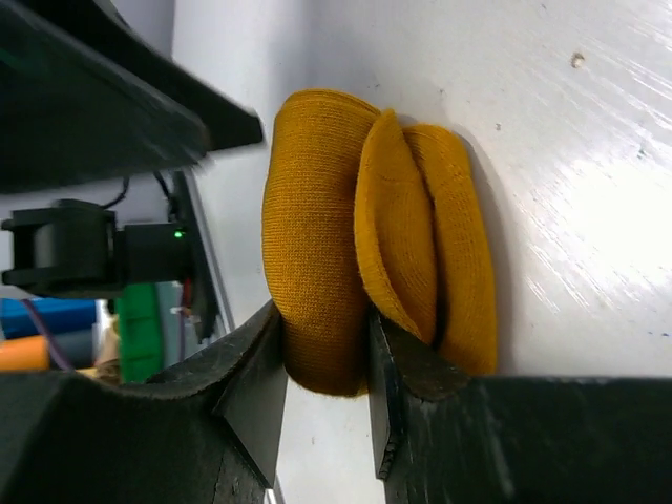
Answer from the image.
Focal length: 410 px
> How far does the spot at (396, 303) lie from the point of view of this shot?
0.103 m
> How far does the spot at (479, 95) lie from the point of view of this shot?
0.109 m
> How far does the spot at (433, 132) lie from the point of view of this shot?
0.115 m
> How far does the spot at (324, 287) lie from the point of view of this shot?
0.111 m
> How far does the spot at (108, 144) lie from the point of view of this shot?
0.119 m
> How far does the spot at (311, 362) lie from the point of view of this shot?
0.093 m
